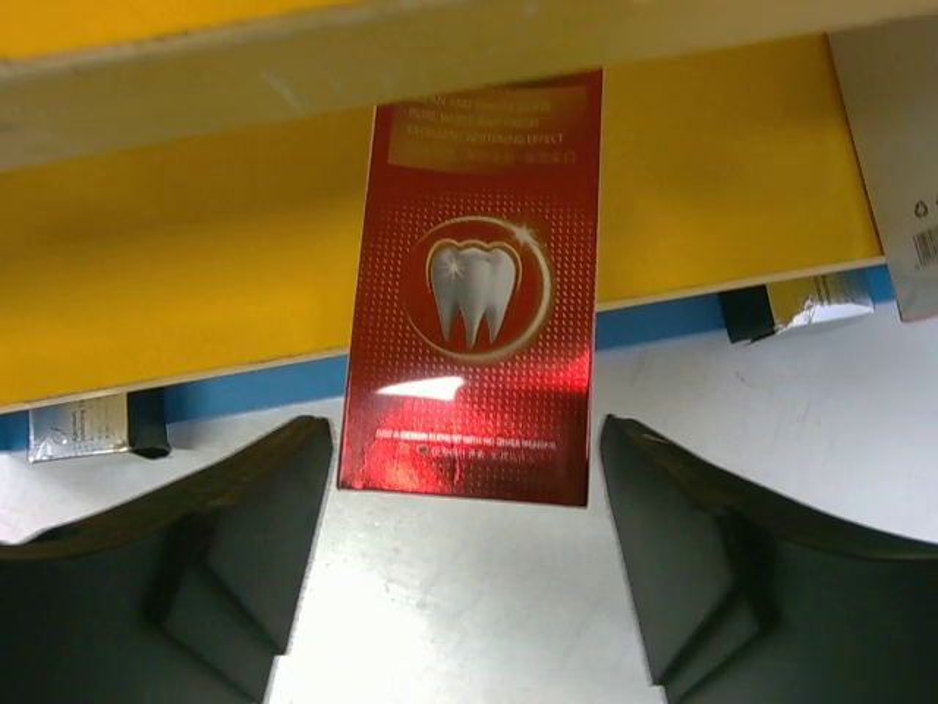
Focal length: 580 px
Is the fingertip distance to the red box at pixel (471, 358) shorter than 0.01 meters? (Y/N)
N
